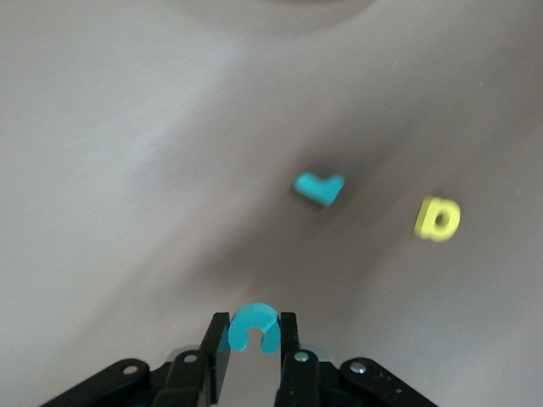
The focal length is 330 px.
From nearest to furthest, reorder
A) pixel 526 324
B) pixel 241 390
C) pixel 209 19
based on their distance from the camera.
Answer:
pixel 209 19 < pixel 241 390 < pixel 526 324

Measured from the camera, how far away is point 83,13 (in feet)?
0.54

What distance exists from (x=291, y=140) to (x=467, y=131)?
114mm

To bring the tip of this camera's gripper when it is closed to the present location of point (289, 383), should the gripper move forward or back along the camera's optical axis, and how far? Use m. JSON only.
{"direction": "back", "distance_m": 0.068}

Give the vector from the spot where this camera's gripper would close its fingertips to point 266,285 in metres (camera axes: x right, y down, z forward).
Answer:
(0.006, -0.012, 0.048)

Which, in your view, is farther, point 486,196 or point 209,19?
point 486,196

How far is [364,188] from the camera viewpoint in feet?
0.68

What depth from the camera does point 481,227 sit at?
0.737 ft

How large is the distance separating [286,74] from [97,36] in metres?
0.10

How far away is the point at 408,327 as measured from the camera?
0.23 metres

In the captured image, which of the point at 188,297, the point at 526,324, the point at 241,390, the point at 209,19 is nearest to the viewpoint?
the point at 209,19

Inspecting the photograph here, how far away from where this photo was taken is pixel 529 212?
22.7 cm

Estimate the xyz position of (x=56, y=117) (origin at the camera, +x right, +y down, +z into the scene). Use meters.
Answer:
(-0.117, -0.048, 0.175)

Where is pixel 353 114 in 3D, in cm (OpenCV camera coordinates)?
(4.7, -5.6, 19.6)

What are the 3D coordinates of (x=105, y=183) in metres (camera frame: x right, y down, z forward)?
(-0.095, -0.013, 0.185)

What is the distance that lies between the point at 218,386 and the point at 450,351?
19.4 centimetres

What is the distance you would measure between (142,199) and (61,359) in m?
0.12

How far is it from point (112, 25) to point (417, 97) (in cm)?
17.6

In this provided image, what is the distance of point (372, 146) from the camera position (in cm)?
20.2

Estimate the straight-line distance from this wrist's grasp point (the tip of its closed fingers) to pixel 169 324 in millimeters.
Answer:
73

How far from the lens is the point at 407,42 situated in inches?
7.53

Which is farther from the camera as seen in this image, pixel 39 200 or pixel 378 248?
pixel 378 248

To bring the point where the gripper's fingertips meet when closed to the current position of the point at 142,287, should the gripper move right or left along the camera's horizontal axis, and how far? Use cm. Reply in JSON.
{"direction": "left", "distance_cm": 7.0}

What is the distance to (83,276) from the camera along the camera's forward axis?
19.5 cm

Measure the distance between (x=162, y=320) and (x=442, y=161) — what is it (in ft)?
0.68

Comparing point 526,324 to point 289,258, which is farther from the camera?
point 526,324

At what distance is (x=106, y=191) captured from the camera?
186mm
